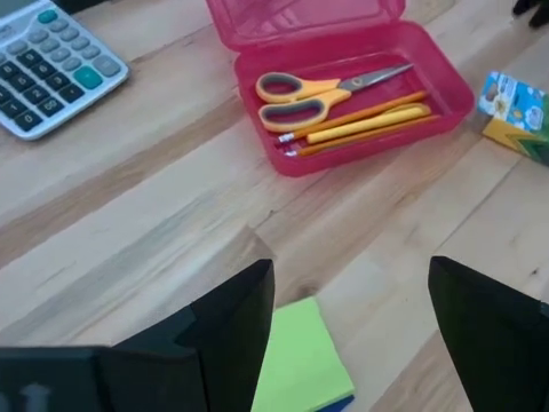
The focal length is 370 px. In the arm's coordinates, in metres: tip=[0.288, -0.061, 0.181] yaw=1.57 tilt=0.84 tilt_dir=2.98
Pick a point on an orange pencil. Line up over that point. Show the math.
Orange pencil: pixel (370, 112)
Spot straight below the gripper: (287, 350)
Gap right in the image: about 0.079 m
Gap up in the image: about 0.235 m
Image right, in the arm's axes = (cos(yaw), sin(yaw)) = (cos(1.57), sin(1.57)) = (0.001, 1.000)
Image up, in the arm's axes = (-sin(yaw), cos(yaw)) = (-1.000, 0.001)
Move = gap right * image right + gap up * image up = 0.079 * (0.001, 1.000) + 0.235 * (-1.000, 0.001) = (-0.235, 0.079) m
New position = tip + move = (0.288, -0.061) + (-0.235, 0.079) = (0.053, 0.018) m
Distance to move = sqrt((-0.235)^2 + 0.079^2) = 0.248 m
Already lined up (within 0.02 m)? 0.248 >= 0.02, so no
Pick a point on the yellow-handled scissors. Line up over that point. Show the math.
Yellow-handled scissors: pixel (316, 95)
Spot straight below the gripper: (287, 350)
Gap right in the image: about 0.022 m
Gap up in the image: about 0.251 m
Image right, in the arm's axes = (cos(yaw), sin(yaw)) = (cos(1.57), sin(1.57)) = (0.001, 1.000)
Image up, in the arm's axes = (-sin(yaw), cos(yaw)) = (-1.000, 0.001)
Move = gap right * image right + gap up * image up = 0.022 * (0.001, 1.000) + 0.251 * (-1.000, 0.001) = (-0.251, 0.022) m
New position = tip + move = (0.288, -0.061) + (-0.251, 0.022) = (0.037, -0.039) m
Distance to move = sqrt((-0.251)^2 + 0.022^2) = 0.252 m
Already lined up (within 0.02 m)? 0.252 >= 0.02, so no
